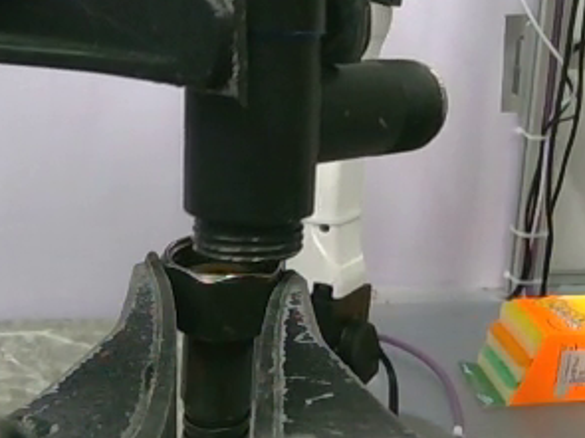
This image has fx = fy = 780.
From where the picture was taken, the surface at (62, 40) is about 14 cm away.
The surface at (508, 139) is at a depth of 85 cm.
Relative to the camera, the surface at (173, 171) sits at a depth of 82 cm.
The z-distance from the camera to the surface at (427, 329) is 80 cm.
The camera sees the surface at (117, 294) at a depth of 86 cm.
Weighing the surface at (399, 76) against the surface at (492, 387) for camera distance, the nearer is the surface at (399, 76).
